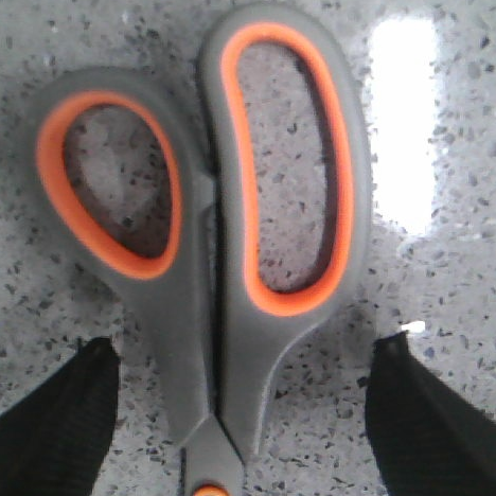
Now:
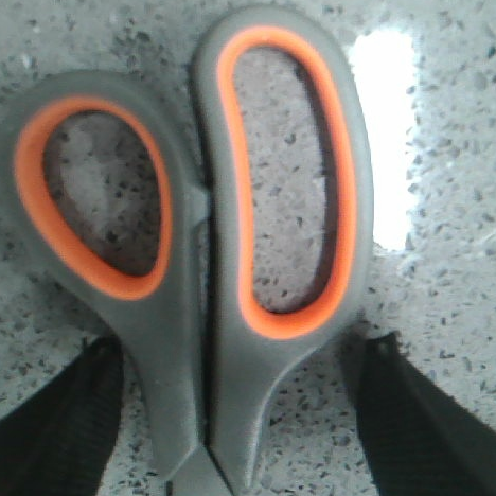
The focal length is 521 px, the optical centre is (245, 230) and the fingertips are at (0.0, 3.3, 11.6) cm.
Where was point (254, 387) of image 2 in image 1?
[260, 361]
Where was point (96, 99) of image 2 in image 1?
[110, 92]
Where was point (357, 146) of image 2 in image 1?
[354, 135]
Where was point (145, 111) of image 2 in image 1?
[155, 103]
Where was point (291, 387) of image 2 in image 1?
[296, 362]
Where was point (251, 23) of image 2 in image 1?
[253, 20]
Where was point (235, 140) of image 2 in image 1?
[239, 129]
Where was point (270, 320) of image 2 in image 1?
[275, 299]
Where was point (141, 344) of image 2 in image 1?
[155, 321]
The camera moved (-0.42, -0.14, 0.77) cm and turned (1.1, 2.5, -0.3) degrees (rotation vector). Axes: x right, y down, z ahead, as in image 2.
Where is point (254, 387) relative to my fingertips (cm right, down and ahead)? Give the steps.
Same point in image 1: (260, 361)
Lens distortion: small
With the camera's turn undone = (260, 361) rotated by (-1.1, -2.5, 0.3) degrees = (237, 372)
Parallax in x = 237 − 254 = -17 px
Pixels from centre = 237 − 245 = -8 px
Depth = (focal length × move right − pixels from centre × move ahead) ÷ parallax = (521 × (-0.42) − (-8) × 0.77) ÷ (-17) = (-218.82 − (-6.16)) ÷ (-17) = -212.66 ÷ (-17) = 12.5 cm
Right of the camera = (x − centre x) × depth ÷ focal length = (254 − 245) × 12.5 ÷ 521 = 0.2 cm
Down from the camera = (y − centre y) × depth ÷ focal length = (387 − 230) × 12.5 ÷ 521 = 3.8 cm
From the fingertips = (right, down, depth) − fingertips = (0.2, 3.8, 12.5) − (0.0, 3.3, 11.6) = (0.2, 0.5, 0.9) cm
Would closing now pinch that exact spot? maybe
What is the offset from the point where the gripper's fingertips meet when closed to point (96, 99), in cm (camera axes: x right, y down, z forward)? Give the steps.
Same point in image 1: (110, 92)
Lens distortion: small
With the camera's turn undone = (110, 92) rotated by (-1.1, -2.5, 0.3) degrees = (87, 100)
Parallax in x = 87 − 96 = -9 px, too small to triangulate
Depth by eye ≈ 10.7 cm
Right of the camera = (x − centre x) × depth ÷ focal length = (96 − 245) × 10.7 ÷ 521 = -3.1 cm
Down from the camera = (y − centre y) × depth ÷ focal length = (99 − 230) × 10.7 ÷ 521 = -2.7 cm
From the fingertips = (right, down, depth) − fingertips = (-3.1, -2.7, 10.7) − (0.0, 3.3, 11.6) = (-3.1, -6.0, -0.9) cm
Would closing now pinch that exact spot? no
